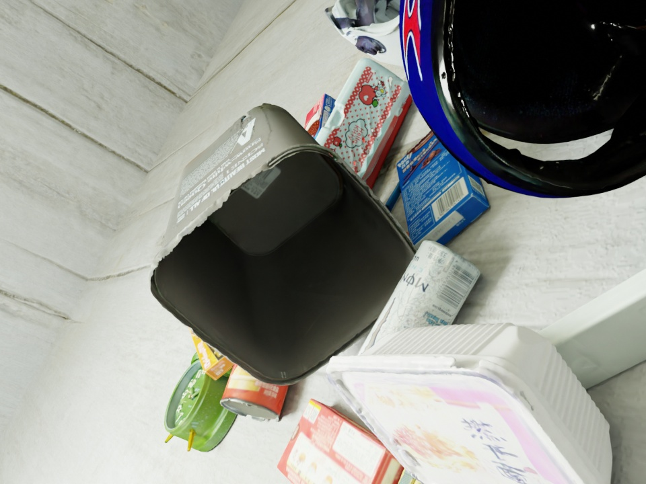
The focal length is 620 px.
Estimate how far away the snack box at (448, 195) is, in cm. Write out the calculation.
Edges: (400, 159), (463, 230)
Actual size ≈ 10.0 cm
Size in the image = √((463 − 400)² + (230 − 159)²) = 95 px
Distance = focal length × actual size / size in the image = 620 × 10.0 / 95 = 65.3 cm
